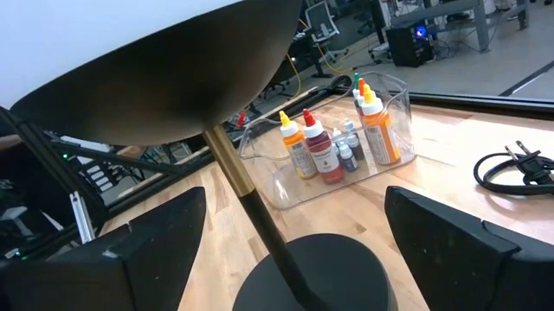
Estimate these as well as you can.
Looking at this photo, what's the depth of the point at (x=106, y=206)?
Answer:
75.3 centimeters
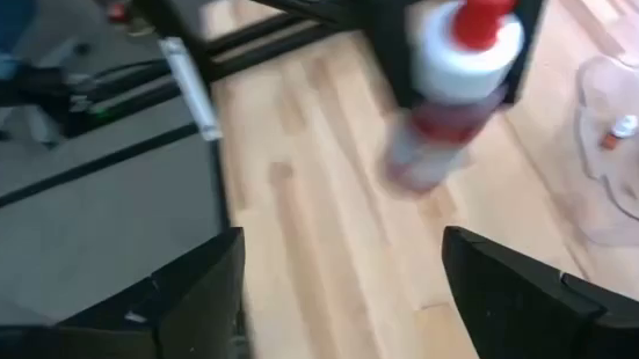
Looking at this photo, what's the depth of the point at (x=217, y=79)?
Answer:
61.8 centimeters
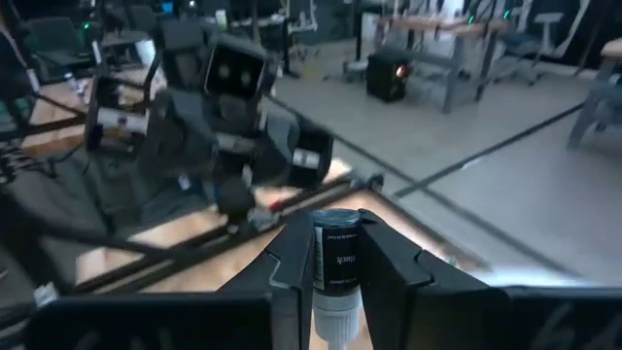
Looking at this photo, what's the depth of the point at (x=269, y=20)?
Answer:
449.9 centimeters
